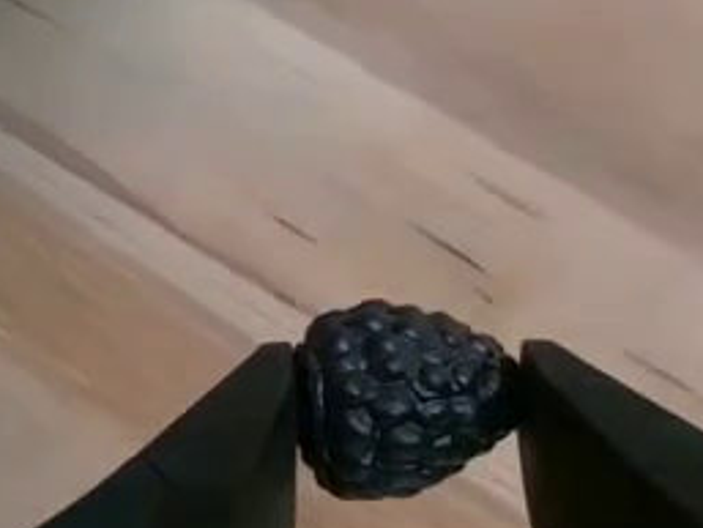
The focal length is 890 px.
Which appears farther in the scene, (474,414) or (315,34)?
(315,34)

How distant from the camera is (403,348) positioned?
10.0cm

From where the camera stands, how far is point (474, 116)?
0.154 m

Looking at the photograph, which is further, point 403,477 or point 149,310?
point 149,310

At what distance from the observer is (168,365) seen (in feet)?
0.590

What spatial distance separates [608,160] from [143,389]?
102mm

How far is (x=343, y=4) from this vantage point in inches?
6.08

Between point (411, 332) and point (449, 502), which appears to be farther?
point (449, 502)

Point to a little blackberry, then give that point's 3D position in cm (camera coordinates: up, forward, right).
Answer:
[400,400], at (-1.5, 9.8, 0.5)

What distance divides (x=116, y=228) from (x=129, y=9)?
0.042 metres

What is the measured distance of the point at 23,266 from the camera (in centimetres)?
18.2

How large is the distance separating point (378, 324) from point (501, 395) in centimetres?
1.6

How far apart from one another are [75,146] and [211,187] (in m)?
0.029

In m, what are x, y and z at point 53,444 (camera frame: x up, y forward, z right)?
(-0.039, 0.191, -0.064)

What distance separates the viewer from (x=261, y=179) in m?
0.166

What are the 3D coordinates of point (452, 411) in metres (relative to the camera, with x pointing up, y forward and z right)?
(-0.016, 0.099, 0.011)

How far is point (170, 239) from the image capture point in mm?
173

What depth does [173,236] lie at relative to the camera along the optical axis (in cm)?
17.2
